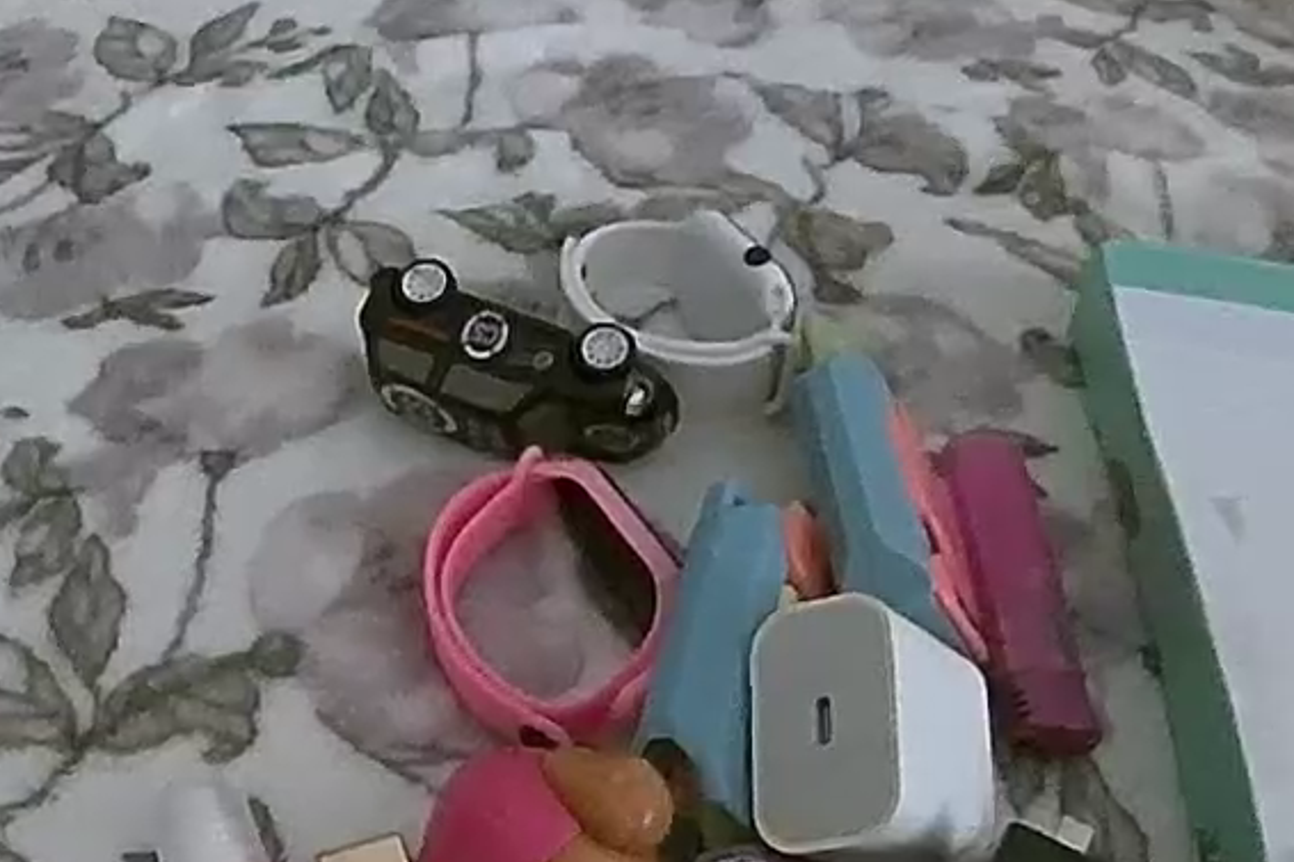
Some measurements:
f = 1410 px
If this photo were rotated 180 degrees, would the white charger located at (872, 728) end up right of centre? Answer in JSON.
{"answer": "no"}
If I want to set a napkin beside the black toy car located at (517, 373) on the side facing the white charger located at (872, 728), which side of the black toy car located at (517, 373) is that in the image, left or right? Answer in JSON.
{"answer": "right"}
Would the horizontal pixel coordinate of the centre be smaller than that of the shallow teal-rimmed white tray located at (1187, 643)? Answer in JSON.
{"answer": "yes"}
Should a centred tool travel towards or away from the right side of the frame to grab the shallow teal-rimmed white tray located at (1187, 643)? Answer in JSON.
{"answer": "towards"}
If objects in the photo were listed from top to bottom, which of the white charger located at (872, 728) or the black toy car located at (517, 373) would come earlier? Answer in JSON.
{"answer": "the black toy car"}
